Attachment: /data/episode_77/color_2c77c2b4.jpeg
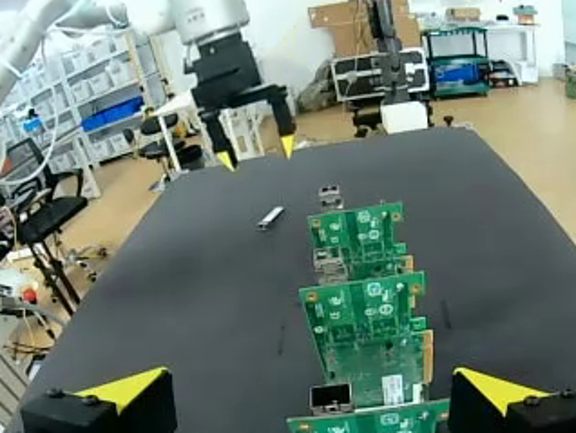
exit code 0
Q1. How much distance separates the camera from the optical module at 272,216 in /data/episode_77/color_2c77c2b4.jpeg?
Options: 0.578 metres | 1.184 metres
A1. 0.578 metres

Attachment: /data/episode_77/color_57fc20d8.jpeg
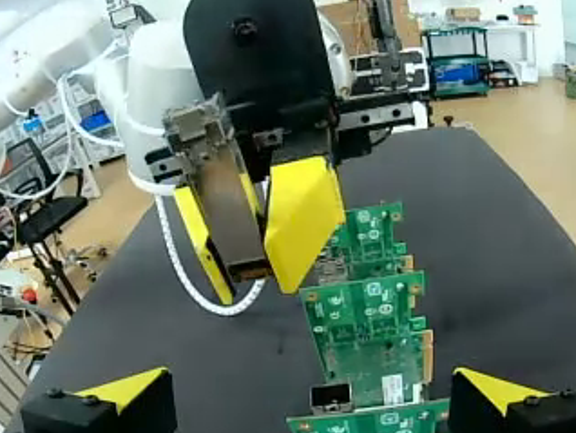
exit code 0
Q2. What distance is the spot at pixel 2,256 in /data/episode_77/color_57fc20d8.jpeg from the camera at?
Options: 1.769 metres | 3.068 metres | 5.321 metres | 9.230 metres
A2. 1.769 metres

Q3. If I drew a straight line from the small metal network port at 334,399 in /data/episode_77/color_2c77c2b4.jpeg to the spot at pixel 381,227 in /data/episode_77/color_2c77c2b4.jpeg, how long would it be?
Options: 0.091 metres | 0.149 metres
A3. 0.149 metres

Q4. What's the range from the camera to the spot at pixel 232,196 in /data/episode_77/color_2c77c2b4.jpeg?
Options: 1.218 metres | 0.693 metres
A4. 0.693 metres

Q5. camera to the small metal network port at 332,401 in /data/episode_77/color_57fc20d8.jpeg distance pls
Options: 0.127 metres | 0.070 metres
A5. 0.127 metres

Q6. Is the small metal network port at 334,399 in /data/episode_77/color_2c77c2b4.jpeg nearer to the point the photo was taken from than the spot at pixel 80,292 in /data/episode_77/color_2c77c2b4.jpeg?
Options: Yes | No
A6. Yes

